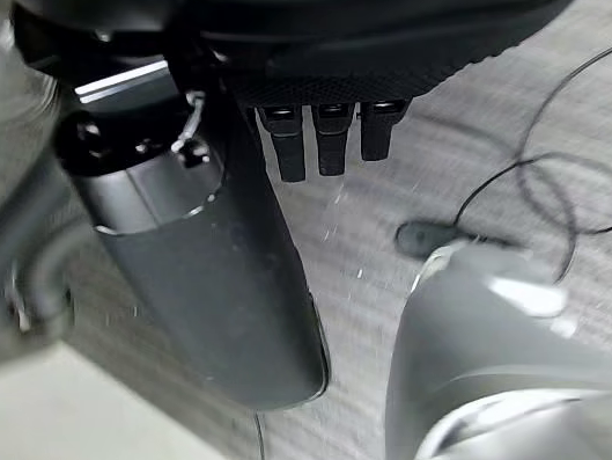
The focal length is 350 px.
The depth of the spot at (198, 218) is 0.064 metres.
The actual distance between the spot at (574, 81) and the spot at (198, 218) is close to 0.728 metres.
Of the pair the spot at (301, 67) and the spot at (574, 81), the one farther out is the spot at (574, 81).
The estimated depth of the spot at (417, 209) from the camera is 0.639 metres.
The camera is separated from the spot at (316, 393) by 0.123 metres.
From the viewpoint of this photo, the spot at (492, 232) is 0.602 metres away.
